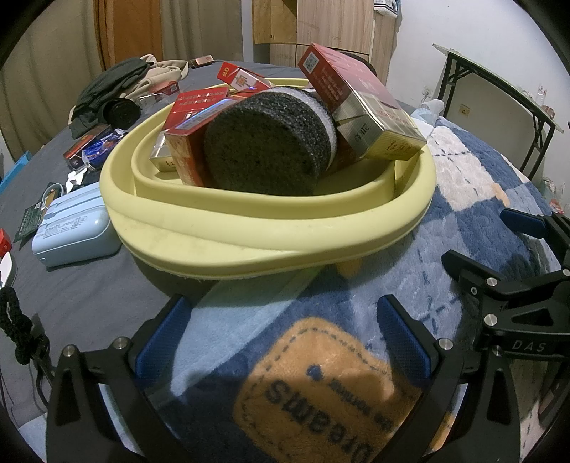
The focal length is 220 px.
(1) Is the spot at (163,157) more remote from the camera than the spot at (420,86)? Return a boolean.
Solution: false
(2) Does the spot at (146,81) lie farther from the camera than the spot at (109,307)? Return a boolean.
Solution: true
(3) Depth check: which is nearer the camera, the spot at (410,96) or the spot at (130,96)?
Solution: spot at (130,96)
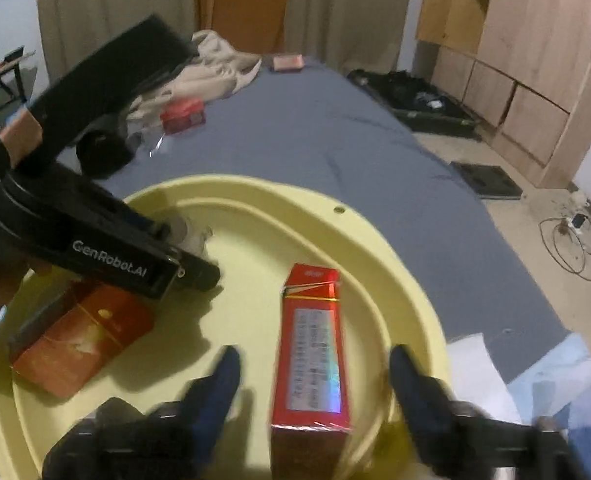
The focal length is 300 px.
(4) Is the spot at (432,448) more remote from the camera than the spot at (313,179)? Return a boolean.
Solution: false
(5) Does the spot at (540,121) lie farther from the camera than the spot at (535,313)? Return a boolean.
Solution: true
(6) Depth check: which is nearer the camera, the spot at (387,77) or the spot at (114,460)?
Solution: spot at (114,460)
